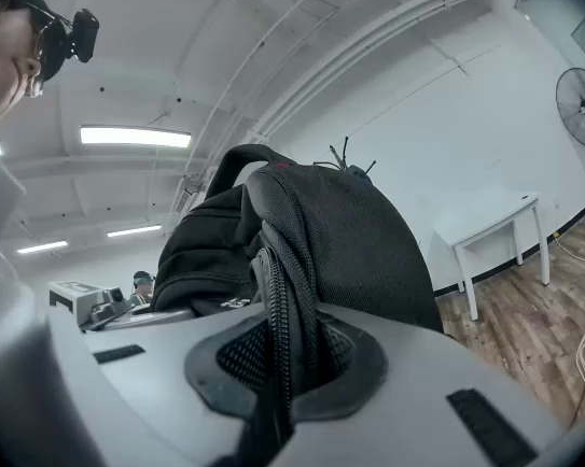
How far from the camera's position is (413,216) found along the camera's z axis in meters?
1.498

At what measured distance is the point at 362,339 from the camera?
6.6 centimetres

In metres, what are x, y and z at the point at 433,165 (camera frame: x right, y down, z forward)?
(1.438, -0.680, 1.259)

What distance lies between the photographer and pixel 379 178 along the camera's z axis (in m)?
1.633

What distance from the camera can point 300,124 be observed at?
6.861ft

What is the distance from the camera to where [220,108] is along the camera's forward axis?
2036mm

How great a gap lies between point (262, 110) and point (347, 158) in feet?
5.563

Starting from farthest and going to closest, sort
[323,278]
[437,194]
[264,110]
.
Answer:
[264,110]
[437,194]
[323,278]

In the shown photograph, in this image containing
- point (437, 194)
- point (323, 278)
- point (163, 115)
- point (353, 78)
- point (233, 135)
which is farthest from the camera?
point (233, 135)

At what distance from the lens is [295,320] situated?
0.286 ft

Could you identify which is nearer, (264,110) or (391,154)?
(391,154)

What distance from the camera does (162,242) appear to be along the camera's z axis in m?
3.883

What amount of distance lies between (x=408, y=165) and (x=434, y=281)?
132.3cm

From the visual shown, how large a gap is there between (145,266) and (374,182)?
17.005 ft

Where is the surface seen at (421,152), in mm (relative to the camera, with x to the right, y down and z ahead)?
(1342, -829, 1301)

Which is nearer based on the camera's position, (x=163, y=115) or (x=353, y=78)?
(x=353, y=78)

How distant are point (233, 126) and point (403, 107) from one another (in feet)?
7.389

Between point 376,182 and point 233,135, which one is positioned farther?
point 233,135

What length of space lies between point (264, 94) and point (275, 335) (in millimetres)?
3167

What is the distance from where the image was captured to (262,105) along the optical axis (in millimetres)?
2240

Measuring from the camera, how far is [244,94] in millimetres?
1982

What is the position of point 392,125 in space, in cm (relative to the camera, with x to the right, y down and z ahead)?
(110.6, -118.3, 140.6)

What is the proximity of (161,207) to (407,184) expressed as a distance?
487.3 centimetres
